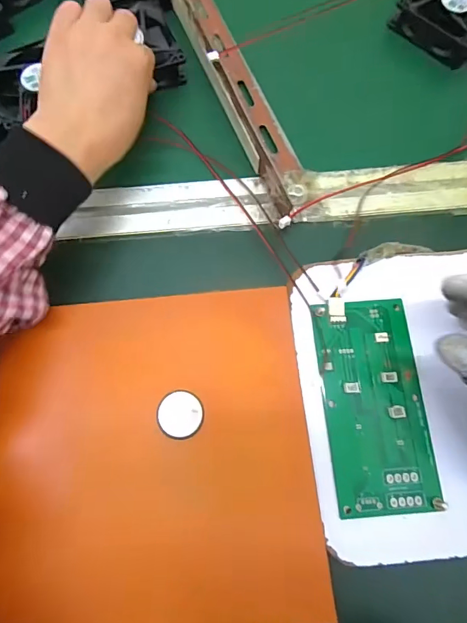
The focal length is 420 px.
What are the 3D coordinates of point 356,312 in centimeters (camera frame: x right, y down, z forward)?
(8.6, 0.0, 30.1)

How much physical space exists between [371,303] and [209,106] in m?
0.23

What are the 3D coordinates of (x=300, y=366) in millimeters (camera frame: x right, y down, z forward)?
(45, 37, 293)

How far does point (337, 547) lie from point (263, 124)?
319mm

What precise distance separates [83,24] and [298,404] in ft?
0.97

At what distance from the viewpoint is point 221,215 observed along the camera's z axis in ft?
1.11

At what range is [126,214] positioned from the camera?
335 millimetres

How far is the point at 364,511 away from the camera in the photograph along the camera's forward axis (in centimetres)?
27.2

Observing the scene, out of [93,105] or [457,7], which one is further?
[457,7]

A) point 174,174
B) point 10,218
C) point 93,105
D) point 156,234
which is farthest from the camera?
point 174,174

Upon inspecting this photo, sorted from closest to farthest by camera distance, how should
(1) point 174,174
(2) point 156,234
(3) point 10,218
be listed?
1. (3) point 10,218
2. (2) point 156,234
3. (1) point 174,174

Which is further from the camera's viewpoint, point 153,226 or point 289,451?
point 153,226

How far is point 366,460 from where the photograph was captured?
0.914 feet

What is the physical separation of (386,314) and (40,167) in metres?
0.25

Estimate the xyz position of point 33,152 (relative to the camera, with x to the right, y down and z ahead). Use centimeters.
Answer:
(-13.0, -10.4, 26.4)

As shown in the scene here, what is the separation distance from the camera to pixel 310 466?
0.28m

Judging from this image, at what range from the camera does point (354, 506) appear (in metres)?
0.27

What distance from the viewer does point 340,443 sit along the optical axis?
282 millimetres

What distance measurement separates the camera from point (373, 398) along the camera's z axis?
0.29 meters

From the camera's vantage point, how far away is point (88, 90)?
27.1cm

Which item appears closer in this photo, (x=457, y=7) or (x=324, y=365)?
(x=324, y=365)

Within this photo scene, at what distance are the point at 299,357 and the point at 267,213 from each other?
118mm

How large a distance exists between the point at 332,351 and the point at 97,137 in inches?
8.46
